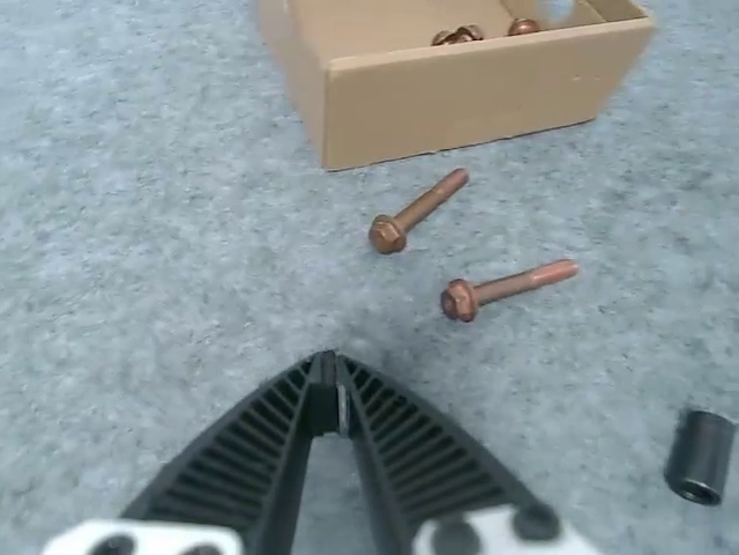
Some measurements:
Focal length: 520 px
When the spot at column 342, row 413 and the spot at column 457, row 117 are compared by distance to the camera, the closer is the spot at column 342, row 413.
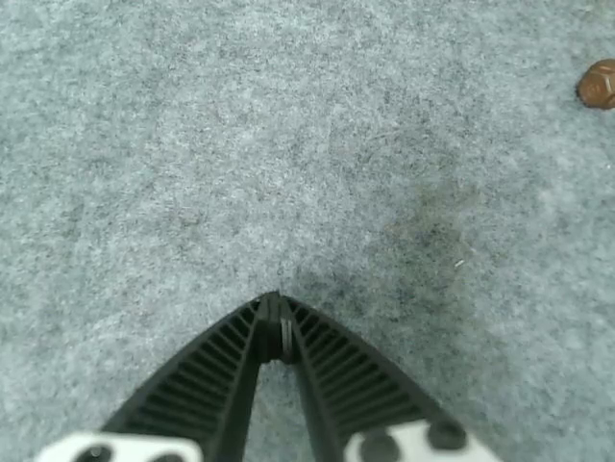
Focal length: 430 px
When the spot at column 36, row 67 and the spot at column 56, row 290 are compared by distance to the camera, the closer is the spot at column 56, row 290.
